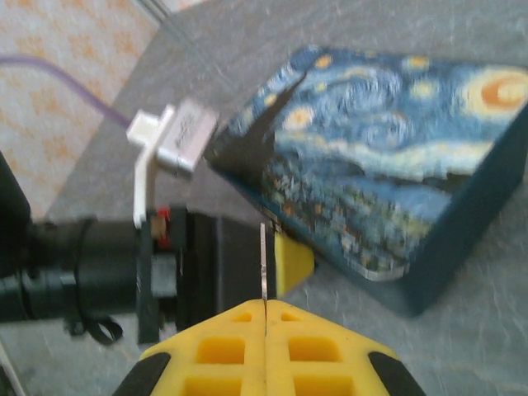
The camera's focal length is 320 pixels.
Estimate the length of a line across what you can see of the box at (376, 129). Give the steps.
Real span ≈ 18.2 cm
Edge pixels: (284, 64), (496, 214)
Span in pixels = √((496 - 284)² + (214 - 64)²) = 260 px
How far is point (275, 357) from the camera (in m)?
0.063
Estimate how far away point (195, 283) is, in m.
0.167
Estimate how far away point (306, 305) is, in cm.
24.3
